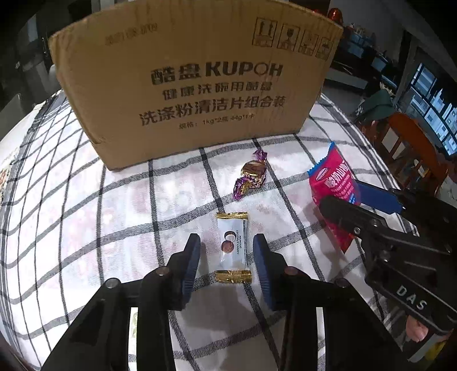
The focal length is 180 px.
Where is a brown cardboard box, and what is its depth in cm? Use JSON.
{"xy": [156, 78], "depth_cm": 9.4}
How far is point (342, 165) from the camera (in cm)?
11.3
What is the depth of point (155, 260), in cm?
12.4
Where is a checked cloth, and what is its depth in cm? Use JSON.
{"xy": [80, 223], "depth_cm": 12.8}
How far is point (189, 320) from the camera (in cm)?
10.3
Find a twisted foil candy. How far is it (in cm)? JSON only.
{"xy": [254, 170], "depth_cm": 15.4}
